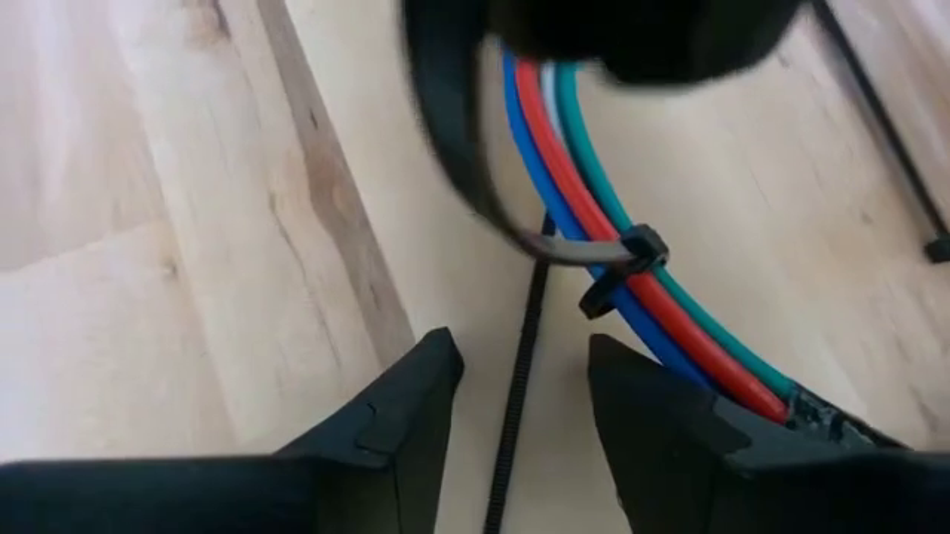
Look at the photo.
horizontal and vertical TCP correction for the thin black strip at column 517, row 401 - 0.2 cm to the left and 0.7 cm down
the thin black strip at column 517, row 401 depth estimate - 10.5 cm
